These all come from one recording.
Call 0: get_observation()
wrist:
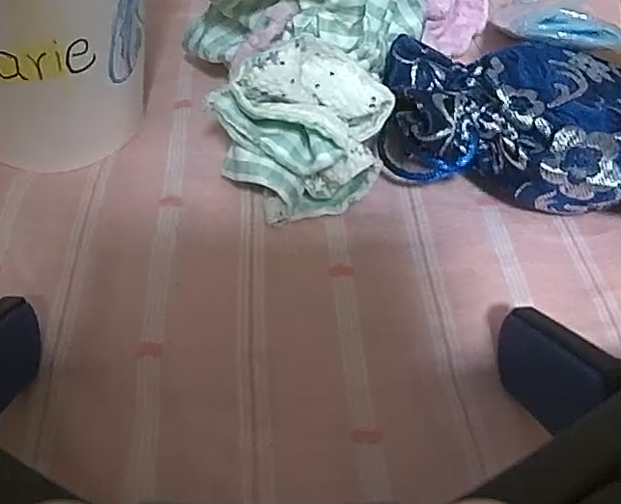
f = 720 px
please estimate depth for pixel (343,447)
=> roughly 139 mm
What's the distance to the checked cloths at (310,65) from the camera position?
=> roughly 169 mm
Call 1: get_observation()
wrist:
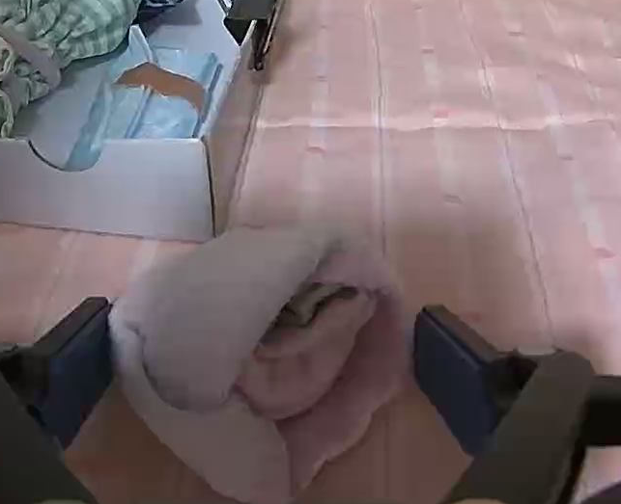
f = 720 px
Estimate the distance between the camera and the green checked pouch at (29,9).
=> roughly 222 mm
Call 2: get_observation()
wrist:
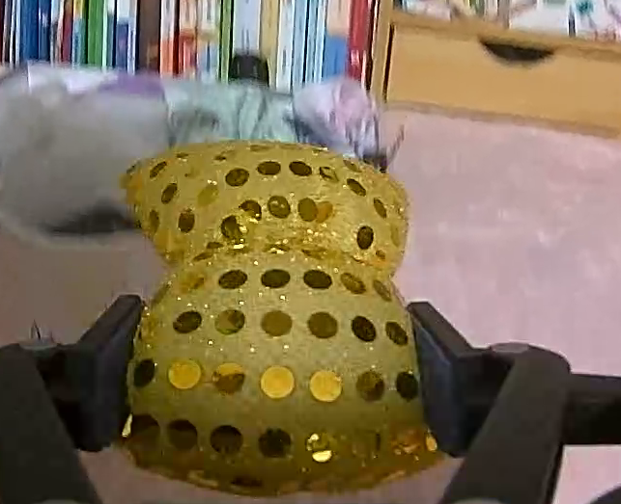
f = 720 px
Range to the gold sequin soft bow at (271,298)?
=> roughly 122 mm
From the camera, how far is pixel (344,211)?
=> roughly 161 mm
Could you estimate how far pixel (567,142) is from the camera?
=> roughly 599 mm
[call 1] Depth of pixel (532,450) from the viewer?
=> roughly 73 mm
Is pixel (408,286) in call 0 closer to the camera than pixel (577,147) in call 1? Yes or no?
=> yes
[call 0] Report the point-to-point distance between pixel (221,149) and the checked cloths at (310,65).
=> roughly 46 mm
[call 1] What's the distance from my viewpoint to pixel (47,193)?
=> roughly 188 mm
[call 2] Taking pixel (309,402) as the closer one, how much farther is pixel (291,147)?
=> roughly 55 mm
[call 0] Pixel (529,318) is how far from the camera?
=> roughly 136 mm
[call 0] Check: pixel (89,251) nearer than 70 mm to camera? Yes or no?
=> no
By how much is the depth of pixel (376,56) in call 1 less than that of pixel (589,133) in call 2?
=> 347 mm
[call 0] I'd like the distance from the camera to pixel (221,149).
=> roughly 204 mm
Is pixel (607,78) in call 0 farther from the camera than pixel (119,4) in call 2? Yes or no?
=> no
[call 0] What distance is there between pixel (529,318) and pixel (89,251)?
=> roughly 104 mm
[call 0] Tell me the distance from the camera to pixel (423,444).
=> roughly 140 mm
